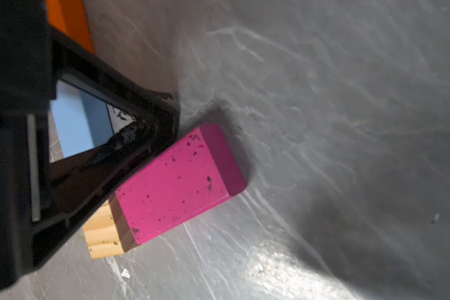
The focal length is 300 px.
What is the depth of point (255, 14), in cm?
11.0
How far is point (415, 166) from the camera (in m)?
0.09
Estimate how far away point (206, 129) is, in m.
0.12
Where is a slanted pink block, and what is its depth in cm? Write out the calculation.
Pixel: (193, 177)
Edges: (162, 153), (194, 216)
Apparent size = √((194 - 162)² + (216 - 153)²) = 71 px
True size ≈ 2.8 cm
Depth = focal length × true size / apparent size = 300 × 2.8 / 71 = 11.8 cm
